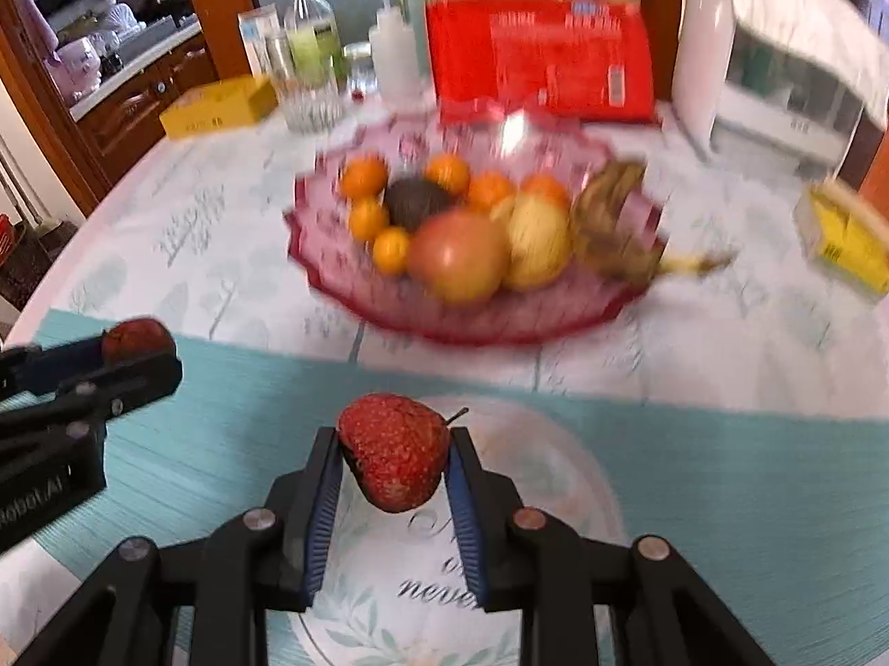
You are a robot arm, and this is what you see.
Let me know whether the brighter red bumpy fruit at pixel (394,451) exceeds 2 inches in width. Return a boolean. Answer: False
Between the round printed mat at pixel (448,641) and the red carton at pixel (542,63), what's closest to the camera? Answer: round printed mat
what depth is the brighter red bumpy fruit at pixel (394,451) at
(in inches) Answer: 4.0
